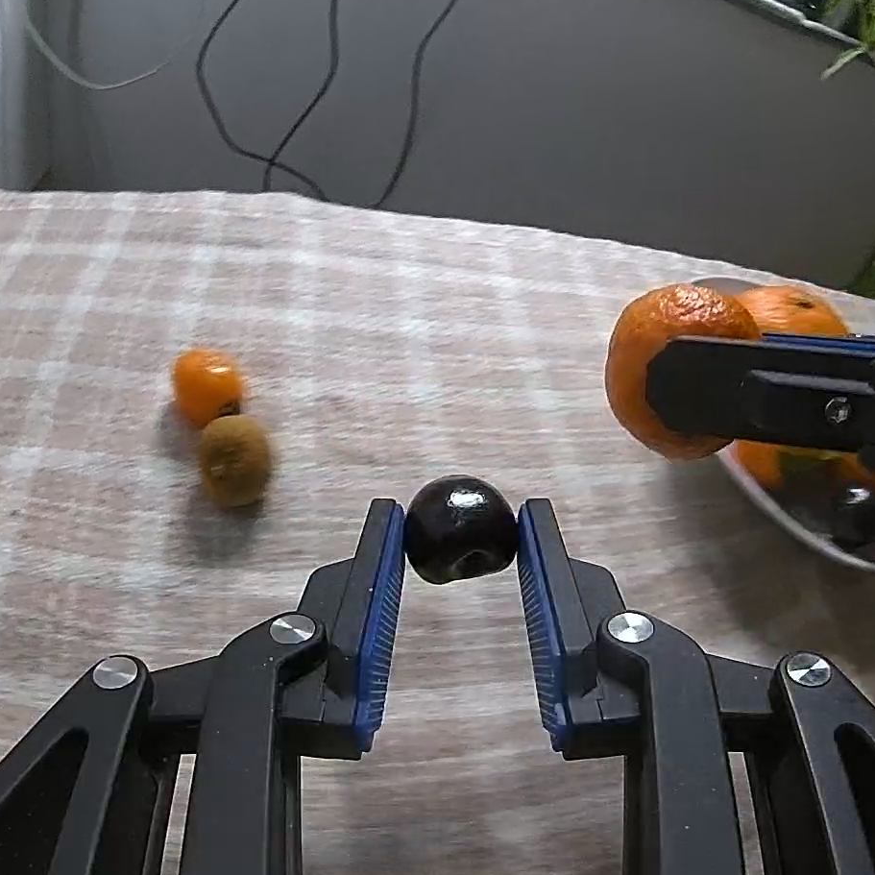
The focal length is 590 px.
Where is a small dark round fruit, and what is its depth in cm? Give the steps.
Position in the image: (459, 530)
Opposite edges: (448, 477), (469, 577)
Span in the image = sqrt((469 - 448)**2 + (577 - 477)**2) = 102 px
Physical span ~ 2.1 cm
Depth = focal length * physical span / span in the image = 590 * 2.1 / 102 = 12.1 cm
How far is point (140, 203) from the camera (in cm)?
26.4
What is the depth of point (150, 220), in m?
0.257
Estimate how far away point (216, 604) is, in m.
0.149
